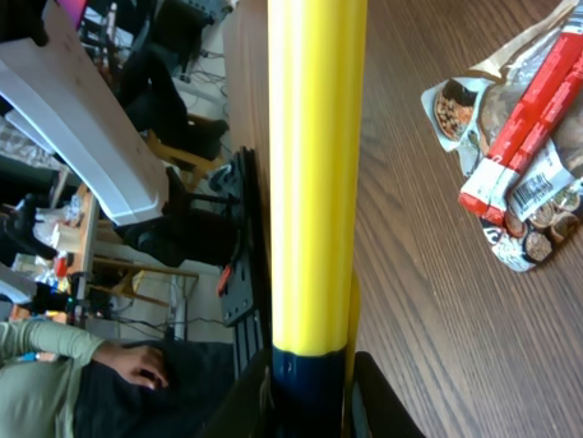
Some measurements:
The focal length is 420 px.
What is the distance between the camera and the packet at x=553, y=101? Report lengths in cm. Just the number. 22.5
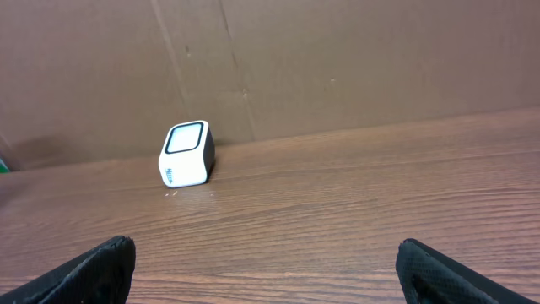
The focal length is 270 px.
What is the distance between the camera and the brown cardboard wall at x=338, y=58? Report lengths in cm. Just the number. 54.6
